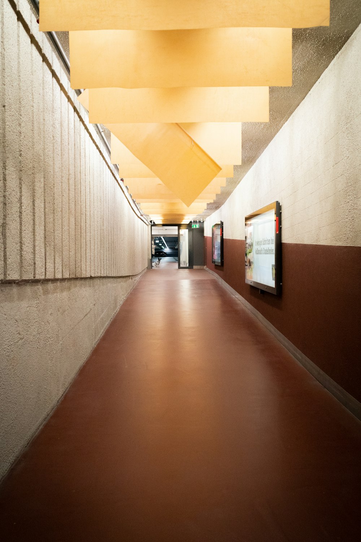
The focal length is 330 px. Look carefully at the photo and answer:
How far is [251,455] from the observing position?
1.97 meters

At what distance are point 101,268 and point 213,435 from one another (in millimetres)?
2770

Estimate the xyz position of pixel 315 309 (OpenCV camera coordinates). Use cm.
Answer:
(131, 38, 319)

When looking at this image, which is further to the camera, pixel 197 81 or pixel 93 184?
pixel 93 184

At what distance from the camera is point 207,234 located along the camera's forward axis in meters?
16.1

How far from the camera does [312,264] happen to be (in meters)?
3.29

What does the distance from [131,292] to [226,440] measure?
6821mm

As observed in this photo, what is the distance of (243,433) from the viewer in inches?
87.1

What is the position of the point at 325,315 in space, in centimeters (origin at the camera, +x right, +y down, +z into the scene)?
(130, 39, 293)

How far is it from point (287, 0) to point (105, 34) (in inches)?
45.0

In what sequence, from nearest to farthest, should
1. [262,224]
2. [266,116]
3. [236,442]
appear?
1. [236,442]
2. [266,116]
3. [262,224]

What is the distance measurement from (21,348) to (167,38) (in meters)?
2.12

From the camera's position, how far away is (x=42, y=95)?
2.21 metres

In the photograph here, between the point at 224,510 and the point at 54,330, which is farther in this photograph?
the point at 54,330

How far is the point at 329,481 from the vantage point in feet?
5.73

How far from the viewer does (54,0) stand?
1.69 meters

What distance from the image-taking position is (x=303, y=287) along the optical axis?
3.54m

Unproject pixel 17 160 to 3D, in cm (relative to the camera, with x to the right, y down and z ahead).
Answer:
(-90, -61, 182)

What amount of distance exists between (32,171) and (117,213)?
4.16 metres

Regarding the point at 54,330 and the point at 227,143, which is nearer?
the point at 54,330

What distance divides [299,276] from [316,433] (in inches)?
72.2

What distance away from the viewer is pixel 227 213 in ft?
32.1

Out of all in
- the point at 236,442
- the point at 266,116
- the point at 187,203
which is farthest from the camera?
the point at 187,203
